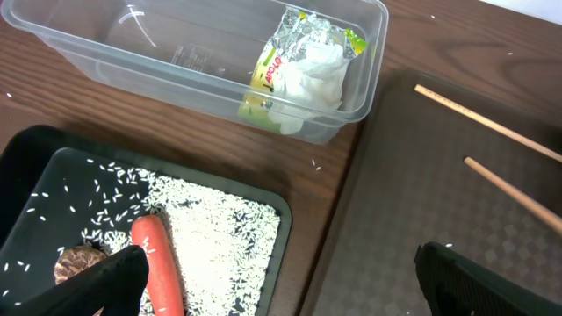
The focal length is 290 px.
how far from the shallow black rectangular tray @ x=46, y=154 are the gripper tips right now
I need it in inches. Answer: 12.3 in
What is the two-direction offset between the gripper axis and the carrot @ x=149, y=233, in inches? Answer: 4.7 in to the left, then 4.0 in down
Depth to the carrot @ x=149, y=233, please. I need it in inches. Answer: 10.1 in
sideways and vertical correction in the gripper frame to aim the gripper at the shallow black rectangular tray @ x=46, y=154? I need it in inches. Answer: 9.5 in to the left, then 2.0 in down
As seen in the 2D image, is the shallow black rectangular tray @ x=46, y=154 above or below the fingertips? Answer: above
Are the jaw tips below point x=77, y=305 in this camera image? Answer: no
